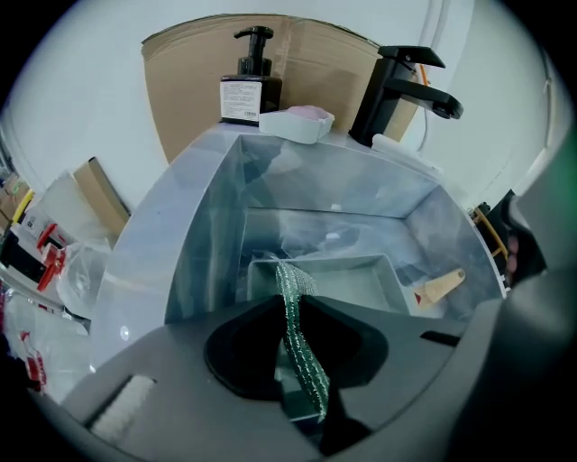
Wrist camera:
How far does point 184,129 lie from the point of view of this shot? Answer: approximately 22.0 cm
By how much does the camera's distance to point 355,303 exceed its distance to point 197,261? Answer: approximately 9.8 cm
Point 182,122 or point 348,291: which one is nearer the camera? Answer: point 348,291
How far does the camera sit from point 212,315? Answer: approximately 6.4 cm
